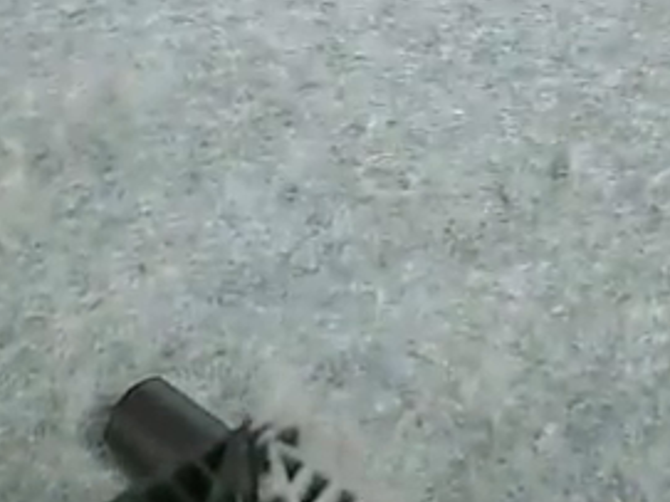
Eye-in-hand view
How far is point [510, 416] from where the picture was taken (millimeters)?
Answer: 228
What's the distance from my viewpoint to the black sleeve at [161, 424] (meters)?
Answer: 0.213
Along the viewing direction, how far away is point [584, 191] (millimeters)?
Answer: 275
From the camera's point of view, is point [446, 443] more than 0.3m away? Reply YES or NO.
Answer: NO
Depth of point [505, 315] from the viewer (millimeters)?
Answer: 248
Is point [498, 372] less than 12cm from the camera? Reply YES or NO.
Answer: NO
